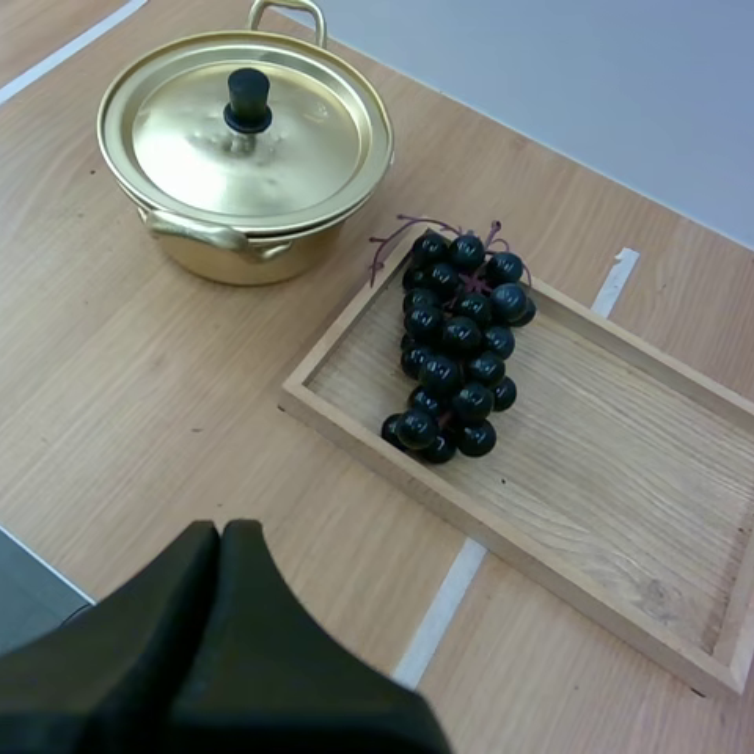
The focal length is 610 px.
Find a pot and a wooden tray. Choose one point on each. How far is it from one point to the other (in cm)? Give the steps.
Pot: pixel (245, 140), depth ≈ 34.3 cm
Wooden tray: pixel (632, 487), depth ≈ 33.7 cm
Difference across the image ≈ 29.1 cm
Depth difference = 34.3 - 33.7 = 0.6 cm
Total distance = √(difference across the image² + depth difference²) = √(29.1² + 0.6²) = 29.1 cm
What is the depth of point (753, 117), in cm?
38.1
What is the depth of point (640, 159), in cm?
44.0
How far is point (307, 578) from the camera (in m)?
0.310
